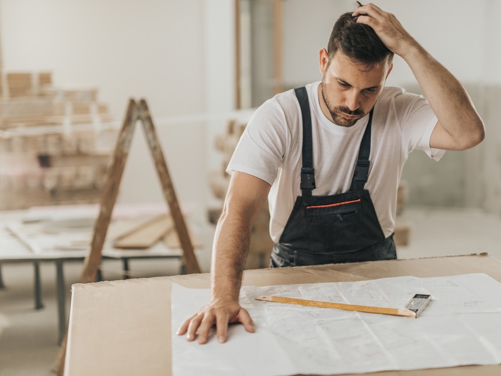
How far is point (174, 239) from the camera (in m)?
3.621
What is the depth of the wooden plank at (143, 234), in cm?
361.7
